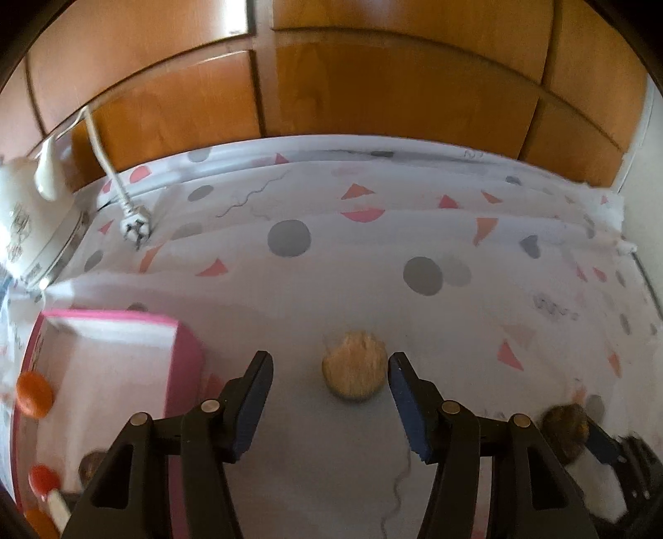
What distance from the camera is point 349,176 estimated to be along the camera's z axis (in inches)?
9.17

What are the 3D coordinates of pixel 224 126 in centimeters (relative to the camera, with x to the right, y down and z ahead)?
(-12.6, -19.3, 24.2)

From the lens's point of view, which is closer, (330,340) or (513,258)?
(330,340)

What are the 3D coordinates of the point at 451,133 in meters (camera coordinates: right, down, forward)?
(0.161, -0.203, 0.263)

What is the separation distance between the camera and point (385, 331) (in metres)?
0.15

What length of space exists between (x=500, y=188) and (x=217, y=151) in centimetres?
34.0

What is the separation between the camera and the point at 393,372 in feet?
0.35

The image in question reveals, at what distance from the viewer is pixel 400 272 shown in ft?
0.58

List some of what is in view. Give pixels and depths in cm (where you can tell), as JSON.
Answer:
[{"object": "white electric kettle", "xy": [25, 224]}, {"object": "pink tray", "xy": [185, 353], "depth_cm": 11.1}]

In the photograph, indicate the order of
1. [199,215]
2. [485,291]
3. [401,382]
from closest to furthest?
1. [401,382]
2. [485,291]
3. [199,215]

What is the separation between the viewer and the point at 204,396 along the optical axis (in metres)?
0.12

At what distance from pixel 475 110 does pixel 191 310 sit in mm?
382

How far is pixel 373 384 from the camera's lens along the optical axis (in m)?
0.11

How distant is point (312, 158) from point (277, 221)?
0.432 ft

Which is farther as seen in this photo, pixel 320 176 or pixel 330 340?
pixel 320 176

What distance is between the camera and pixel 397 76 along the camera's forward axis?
8.16 inches

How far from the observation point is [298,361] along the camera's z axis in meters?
0.14

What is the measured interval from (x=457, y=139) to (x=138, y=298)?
0.39 m
